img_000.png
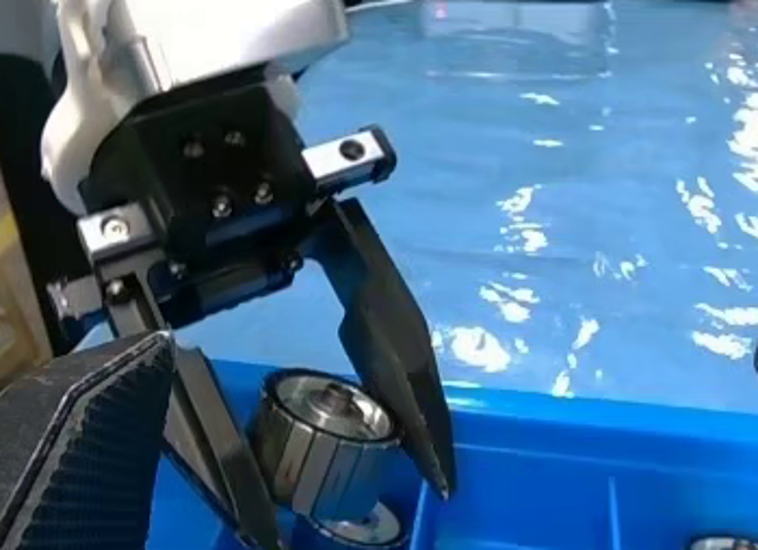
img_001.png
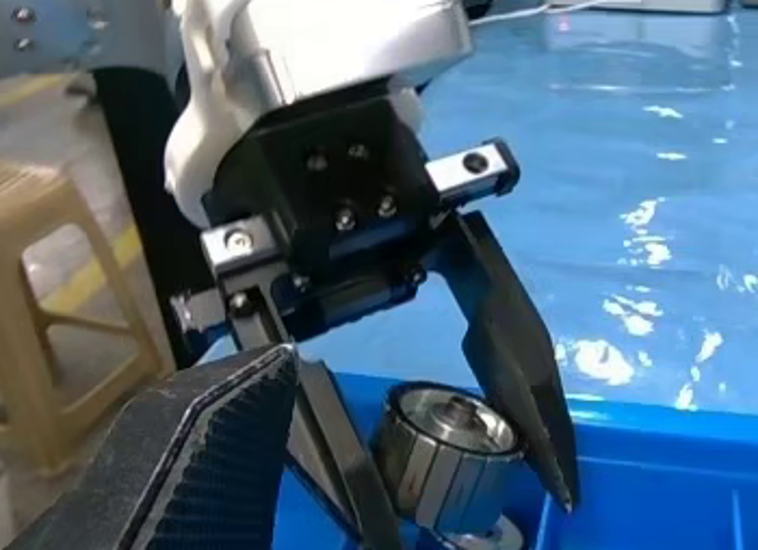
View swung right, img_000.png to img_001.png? No
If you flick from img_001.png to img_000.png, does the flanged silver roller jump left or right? Left
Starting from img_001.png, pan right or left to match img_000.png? Right
